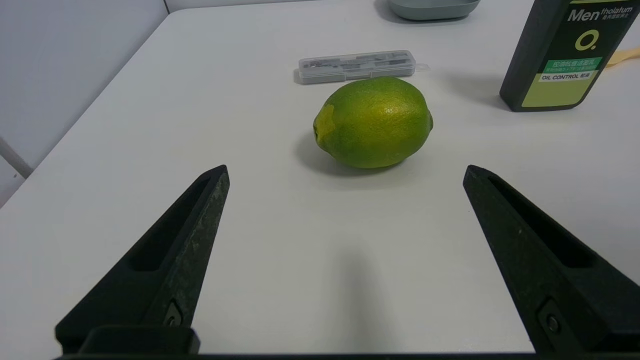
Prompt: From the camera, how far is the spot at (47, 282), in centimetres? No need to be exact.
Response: 20

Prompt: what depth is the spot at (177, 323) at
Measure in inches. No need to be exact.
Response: 3

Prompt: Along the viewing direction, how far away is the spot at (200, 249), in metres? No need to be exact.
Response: 0.09

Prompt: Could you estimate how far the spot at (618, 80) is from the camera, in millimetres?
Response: 321

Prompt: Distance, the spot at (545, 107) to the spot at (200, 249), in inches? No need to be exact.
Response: 13

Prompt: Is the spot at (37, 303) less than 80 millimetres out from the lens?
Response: No

